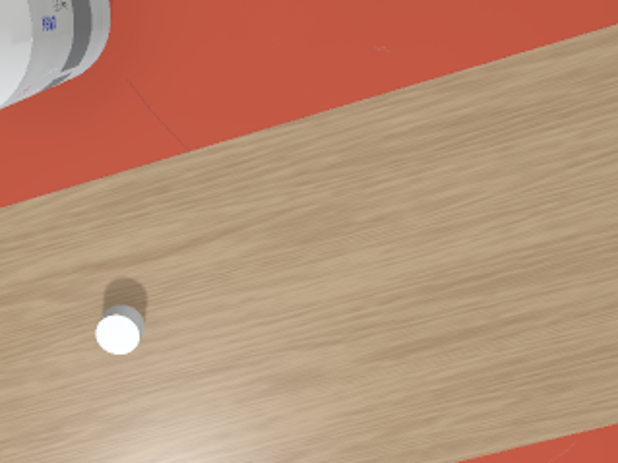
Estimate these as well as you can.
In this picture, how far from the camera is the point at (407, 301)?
38.3 cm

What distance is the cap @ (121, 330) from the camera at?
36.9 cm

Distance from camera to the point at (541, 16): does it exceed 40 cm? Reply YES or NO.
NO

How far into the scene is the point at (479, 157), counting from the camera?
36.1 cm

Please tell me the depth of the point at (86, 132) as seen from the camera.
35.2 cm

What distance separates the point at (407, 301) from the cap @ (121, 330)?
14.8 cm

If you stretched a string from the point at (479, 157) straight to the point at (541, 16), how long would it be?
6.8 cm

